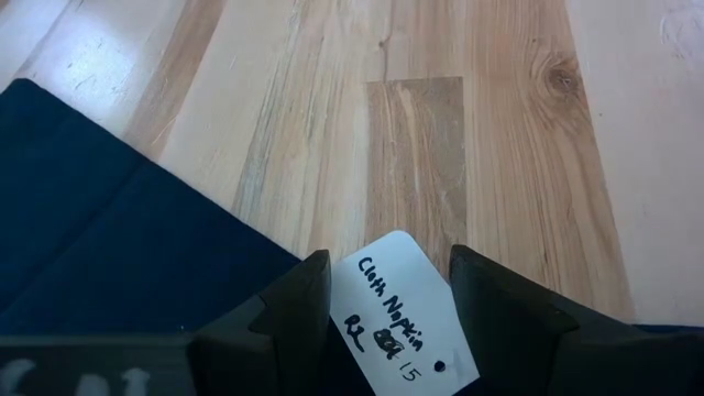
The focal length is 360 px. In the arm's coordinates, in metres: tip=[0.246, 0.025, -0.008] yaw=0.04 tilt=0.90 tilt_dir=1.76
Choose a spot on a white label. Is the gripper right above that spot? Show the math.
White label: at (402, 314)
Going straight down, the gripper lands at: (389, 267)
Error right in the picture ~ 0.003 m
Error up in the picture ~ -0.015 m
Picture right, in the arm's axes = (cos(yaw), sin(yaw)) = (cos(0.04), sin(0.04)) = (0.999, 0.040)
Picture up, in the arm's axes = (-sin(yaw), cos(yaw)) = (-0.040, 0.999)
Move = error right * picture right + error up * picture up = 0.003 * (0.999, 0.040) + (-0.015) * (-0.040, 0.999) = (0.004, -0.015) m
Goal = tip + move = (0.246, 0.025) + (0.004, -0.015) = (0.250, 0.010) m
Distance to move = sqrt(0.004**2 + (-0.015)**2) = 0.016 m
Lined up (within 0.02 m)? 0.016 < 0.02, so yes
